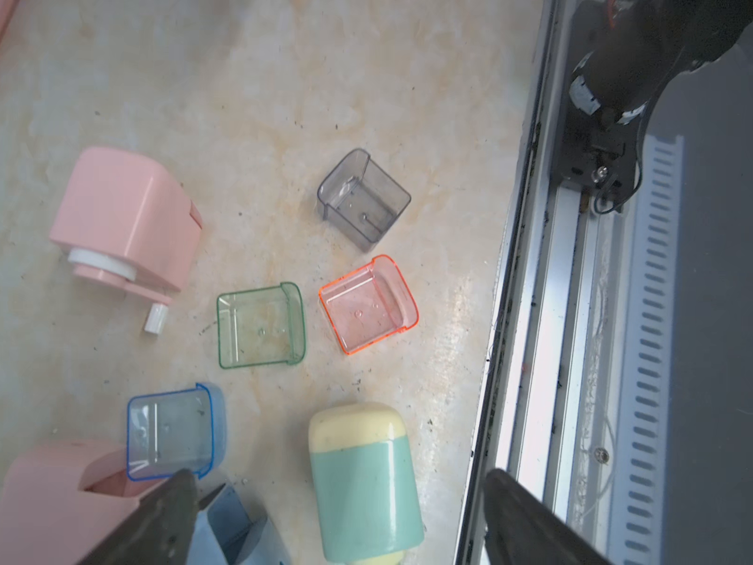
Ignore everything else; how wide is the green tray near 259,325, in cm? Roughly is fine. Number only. 7
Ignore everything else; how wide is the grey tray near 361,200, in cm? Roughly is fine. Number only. 6
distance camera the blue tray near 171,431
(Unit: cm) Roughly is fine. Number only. 22
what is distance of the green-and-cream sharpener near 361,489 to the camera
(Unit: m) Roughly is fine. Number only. 0.16
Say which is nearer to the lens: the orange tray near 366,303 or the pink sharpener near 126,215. pink sharpener
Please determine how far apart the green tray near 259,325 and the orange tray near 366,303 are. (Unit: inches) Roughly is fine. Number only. 3
